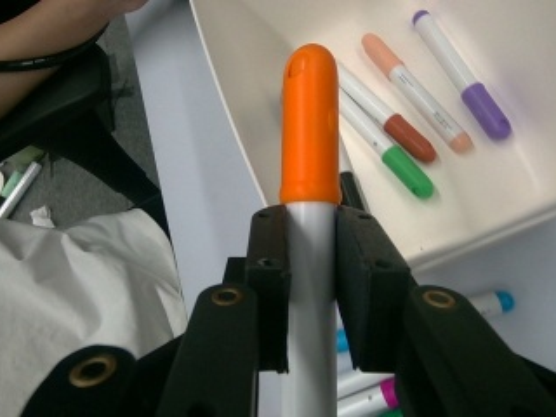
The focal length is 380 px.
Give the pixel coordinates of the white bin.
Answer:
(252, 112)

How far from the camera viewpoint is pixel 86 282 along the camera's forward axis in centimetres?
40.3

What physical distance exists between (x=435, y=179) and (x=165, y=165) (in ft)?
0.840

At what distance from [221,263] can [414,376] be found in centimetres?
28.3

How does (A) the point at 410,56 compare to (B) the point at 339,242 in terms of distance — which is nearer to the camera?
(B) the point at 339,242

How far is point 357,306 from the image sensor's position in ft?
0.259

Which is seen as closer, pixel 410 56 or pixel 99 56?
pixel 410 56

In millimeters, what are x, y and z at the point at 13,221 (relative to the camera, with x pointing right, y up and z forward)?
(-300, -15, 421)

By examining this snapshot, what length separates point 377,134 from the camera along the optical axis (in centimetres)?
30.2

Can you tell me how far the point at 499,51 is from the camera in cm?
28.7

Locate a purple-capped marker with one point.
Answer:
[461,73]

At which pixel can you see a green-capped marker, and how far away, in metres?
(393, 152), 0.291 metres

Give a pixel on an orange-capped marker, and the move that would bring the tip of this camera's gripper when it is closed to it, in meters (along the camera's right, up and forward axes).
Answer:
(308, 131), offset (0.001, 0.028, -0.008)

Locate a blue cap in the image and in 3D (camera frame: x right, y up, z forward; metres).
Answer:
(506, 301), at (0.153, -0.062, 0.253)

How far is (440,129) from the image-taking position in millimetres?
290

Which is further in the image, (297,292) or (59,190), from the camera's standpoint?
(59,190)

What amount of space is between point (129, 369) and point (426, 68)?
1.083ft

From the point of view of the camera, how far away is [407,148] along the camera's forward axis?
295mm

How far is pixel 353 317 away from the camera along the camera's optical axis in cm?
8.1

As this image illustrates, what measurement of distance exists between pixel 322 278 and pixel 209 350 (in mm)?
43

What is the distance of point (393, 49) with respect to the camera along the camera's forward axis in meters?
0.329

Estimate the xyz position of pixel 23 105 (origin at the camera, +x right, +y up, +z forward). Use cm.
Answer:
(-29.0, 11.8, 42.3)
